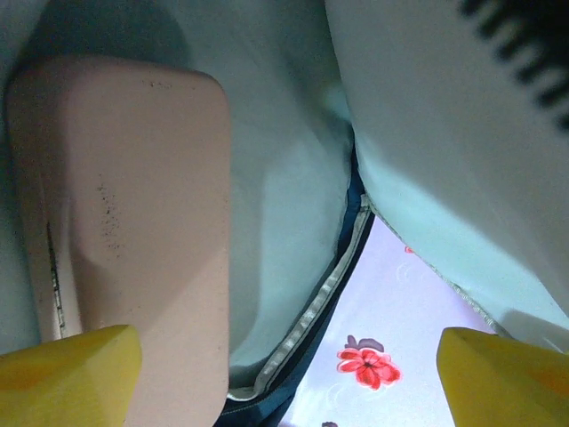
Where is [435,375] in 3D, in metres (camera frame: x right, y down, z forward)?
(0.273, 0.294, 0.627)

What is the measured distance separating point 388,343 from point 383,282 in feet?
0.388

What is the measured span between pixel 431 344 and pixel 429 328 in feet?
0.094

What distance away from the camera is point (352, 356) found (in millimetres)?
673

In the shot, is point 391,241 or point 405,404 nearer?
point 405,404

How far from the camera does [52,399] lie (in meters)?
0.061

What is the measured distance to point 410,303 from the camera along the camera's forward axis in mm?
685

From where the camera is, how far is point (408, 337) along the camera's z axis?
662 millimetres

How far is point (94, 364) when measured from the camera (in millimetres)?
73

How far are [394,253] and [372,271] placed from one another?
0.059 metres

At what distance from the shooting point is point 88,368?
2.79 inches

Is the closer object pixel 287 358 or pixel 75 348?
pixel 75 348

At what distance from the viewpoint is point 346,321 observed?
70.1 cm

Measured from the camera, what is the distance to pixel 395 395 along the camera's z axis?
631 millimetres

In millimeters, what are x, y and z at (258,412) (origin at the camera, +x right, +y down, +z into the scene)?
(-16, 120, 209)

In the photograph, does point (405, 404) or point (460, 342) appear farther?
point (405, 404)
